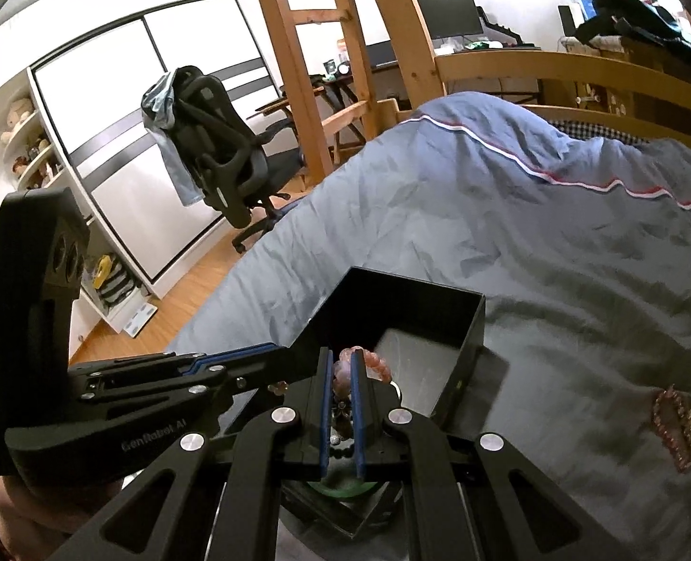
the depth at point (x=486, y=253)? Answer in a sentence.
Point (x=486, y=253) lies at roughly 0.275 metres from the camera.
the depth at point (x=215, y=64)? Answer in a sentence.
Point (x=215, y=64) lies at roughly 1.658 metres from the camera.
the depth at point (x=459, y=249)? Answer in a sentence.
Point (x=459, y=249) lies at roughly 0.279 metres from the camera.
